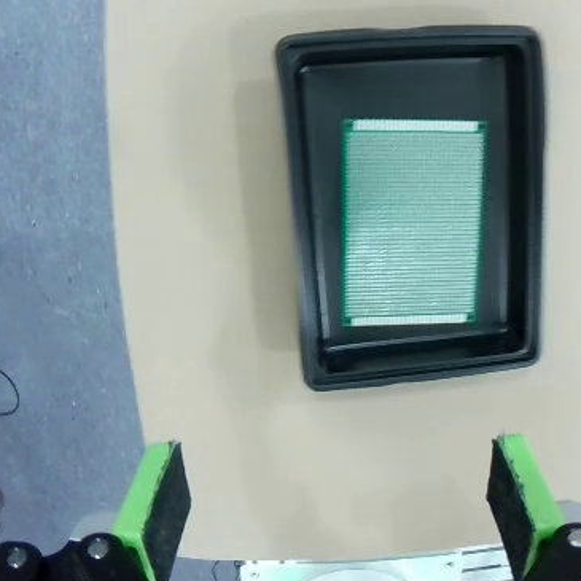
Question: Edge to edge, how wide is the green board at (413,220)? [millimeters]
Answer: 81 millimeters.

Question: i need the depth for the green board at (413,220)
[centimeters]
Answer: 32 centimeters.

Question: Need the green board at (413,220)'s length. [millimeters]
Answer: 120 millimeters.

